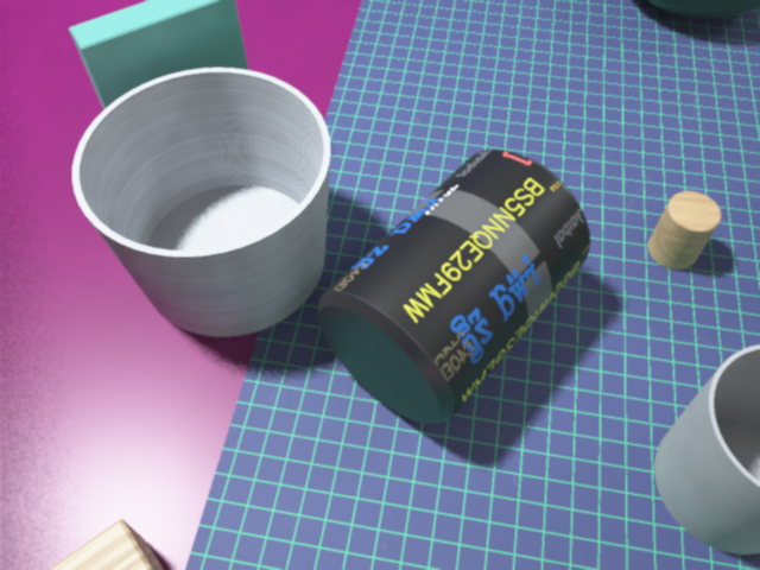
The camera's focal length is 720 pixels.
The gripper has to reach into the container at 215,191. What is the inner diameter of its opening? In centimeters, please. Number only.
10.5
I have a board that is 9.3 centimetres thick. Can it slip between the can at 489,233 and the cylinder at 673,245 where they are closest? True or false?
false
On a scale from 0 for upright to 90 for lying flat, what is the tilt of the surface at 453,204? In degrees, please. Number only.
68
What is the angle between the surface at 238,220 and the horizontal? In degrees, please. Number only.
0
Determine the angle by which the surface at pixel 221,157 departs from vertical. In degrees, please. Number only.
6
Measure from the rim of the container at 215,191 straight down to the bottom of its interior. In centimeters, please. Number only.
7.3
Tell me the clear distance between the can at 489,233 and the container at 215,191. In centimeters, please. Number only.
2.2
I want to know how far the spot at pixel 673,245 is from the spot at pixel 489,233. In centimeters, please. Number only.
12.0
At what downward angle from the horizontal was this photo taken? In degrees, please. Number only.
57
